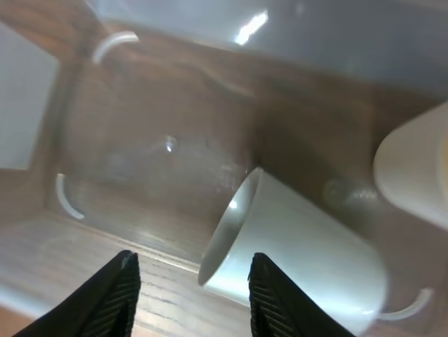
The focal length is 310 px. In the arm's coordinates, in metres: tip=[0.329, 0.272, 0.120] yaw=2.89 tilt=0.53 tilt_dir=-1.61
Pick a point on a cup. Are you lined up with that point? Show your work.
Cup: pixel (318, 245)
Going straight down, the gripper lands at: (213, 229)
Gap right in the picture ≈ 0.056 m
Gap up in the picture ≈ 0.001 m
Picture right, in the arm's axes = (cos(yaw), sin(yaw)) = (cos(2.89), sin(2.89)) = (-0.969, 0.249)
Picture up, in the arm's axes = (-sin(yaw), cos(yaw)) = (-0.249, -0.969)
Move = gap right × picture right + gap up × picture up = 0.056 × (-0.969, 0.249) + 0.001 × (-0.249, -0.969) = (-0.055, 0.013) m
Target = tip + move = (0.329, 0.272) + (-0.055, 0.013) = (0.274, 0.285) m
Length of the move = √((-0.055)² + 0.013²) = 0.057 m
Lined up (within 0.02 m)? 0.057 ≥ 0.02, so no
